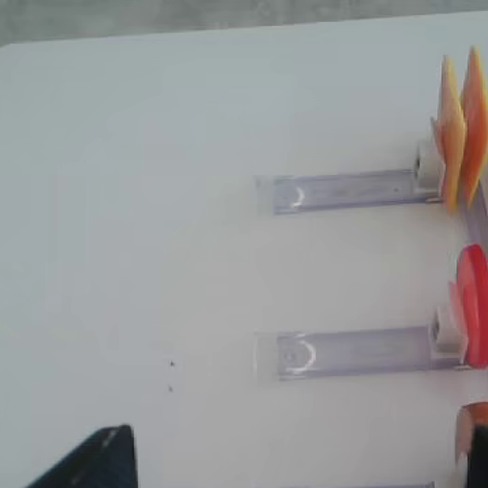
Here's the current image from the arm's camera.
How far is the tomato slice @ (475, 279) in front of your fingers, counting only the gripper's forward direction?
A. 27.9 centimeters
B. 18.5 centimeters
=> A
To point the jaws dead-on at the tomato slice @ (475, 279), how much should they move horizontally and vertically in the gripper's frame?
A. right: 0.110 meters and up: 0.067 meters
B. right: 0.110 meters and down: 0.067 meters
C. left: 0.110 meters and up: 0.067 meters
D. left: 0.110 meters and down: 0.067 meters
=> B
